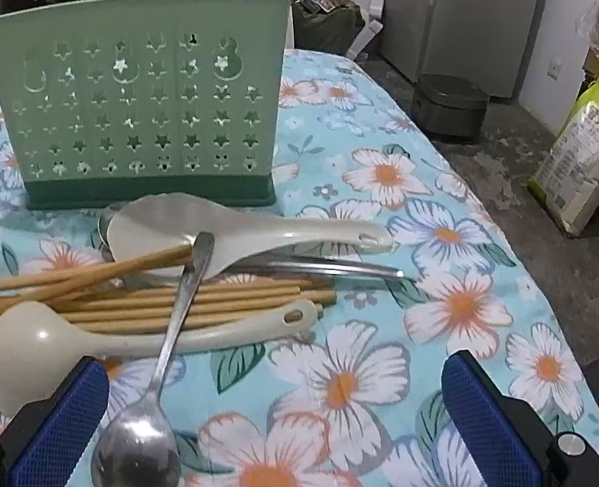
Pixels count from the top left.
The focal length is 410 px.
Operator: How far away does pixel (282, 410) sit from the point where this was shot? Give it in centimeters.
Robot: 17.1 centimeters
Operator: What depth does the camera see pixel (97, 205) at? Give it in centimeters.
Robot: 25.6 centimeters
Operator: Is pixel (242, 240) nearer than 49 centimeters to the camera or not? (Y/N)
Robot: Y
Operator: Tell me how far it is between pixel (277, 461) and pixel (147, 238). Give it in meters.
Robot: 0.144 meters
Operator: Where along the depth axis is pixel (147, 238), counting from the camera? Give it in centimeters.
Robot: 22.9 centimeters
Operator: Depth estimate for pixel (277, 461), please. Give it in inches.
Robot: 6.1 inches
